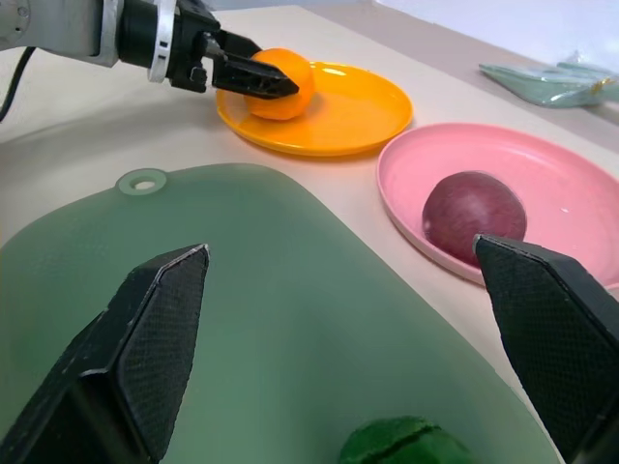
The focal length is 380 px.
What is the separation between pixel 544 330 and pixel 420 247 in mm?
182

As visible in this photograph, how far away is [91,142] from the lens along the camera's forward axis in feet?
1.110

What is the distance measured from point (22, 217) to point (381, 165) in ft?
0.867

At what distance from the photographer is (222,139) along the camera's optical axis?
354 millimetres

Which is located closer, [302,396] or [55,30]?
[302,396]

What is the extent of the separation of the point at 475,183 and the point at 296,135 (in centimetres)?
17.7

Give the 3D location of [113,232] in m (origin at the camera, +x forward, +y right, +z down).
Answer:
(0.249, -0.125, 0.001)

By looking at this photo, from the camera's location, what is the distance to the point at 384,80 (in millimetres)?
419

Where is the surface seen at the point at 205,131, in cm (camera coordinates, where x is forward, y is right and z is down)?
(36.3, -9.4, -9.5)

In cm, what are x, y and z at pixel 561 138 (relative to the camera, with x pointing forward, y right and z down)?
(39.5, 26.9, -9.7)

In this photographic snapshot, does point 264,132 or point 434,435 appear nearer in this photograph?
point 434,435

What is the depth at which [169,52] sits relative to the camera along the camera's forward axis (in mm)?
291

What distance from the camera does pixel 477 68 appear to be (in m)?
0.547

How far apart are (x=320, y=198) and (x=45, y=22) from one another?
0.225m

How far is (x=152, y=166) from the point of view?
12.43 inches

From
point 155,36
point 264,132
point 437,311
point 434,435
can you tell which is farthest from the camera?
point 264,132

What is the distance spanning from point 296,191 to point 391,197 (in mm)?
73

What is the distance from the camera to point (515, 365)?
82 millimetres

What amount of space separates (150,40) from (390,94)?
24.3 centimetres

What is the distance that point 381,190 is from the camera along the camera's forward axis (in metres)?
0.281

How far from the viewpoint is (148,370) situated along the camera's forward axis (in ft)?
0.214

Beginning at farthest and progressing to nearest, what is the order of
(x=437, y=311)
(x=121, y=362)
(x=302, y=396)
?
(x=437, y=311) > (x=302, y=396) > (x=121, y=362)

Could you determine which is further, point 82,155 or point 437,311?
point 82,155
